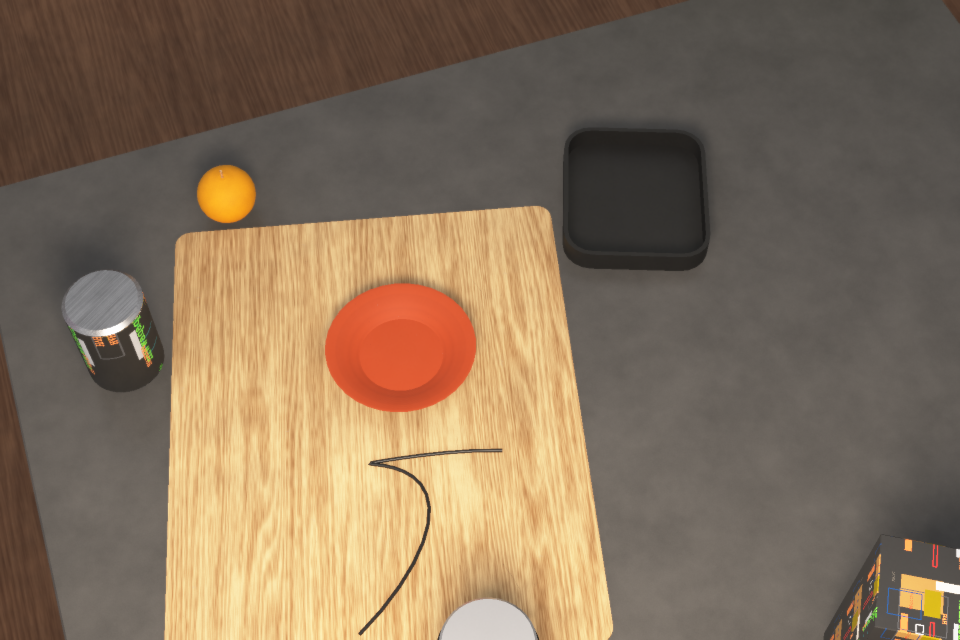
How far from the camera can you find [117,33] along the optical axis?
111.33 inches

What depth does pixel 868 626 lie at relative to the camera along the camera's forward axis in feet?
3.396

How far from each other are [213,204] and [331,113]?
197mm

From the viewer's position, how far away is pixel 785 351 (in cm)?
138.4

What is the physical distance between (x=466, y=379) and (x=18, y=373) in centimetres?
43.7

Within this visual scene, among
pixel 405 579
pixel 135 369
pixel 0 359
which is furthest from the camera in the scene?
pixel 0 359

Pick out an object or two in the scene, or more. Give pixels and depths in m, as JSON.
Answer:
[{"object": "plate", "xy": [400, 347], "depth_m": 1.380}]

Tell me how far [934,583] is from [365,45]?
6.582 ft

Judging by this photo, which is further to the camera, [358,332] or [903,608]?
[358,332]

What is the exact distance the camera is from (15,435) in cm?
233.7

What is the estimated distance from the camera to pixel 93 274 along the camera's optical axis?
1.303m

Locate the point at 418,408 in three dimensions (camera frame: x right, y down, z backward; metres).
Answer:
(-0.058, 0.083, -1.325)

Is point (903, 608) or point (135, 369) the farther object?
point (135, 369)

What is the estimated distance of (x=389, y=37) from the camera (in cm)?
281.9

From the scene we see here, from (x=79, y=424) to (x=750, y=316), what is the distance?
662 millimetres

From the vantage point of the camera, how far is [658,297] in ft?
4.655

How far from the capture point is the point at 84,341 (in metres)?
1.284

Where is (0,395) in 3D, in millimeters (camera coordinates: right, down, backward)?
(-809, 127, -2378)
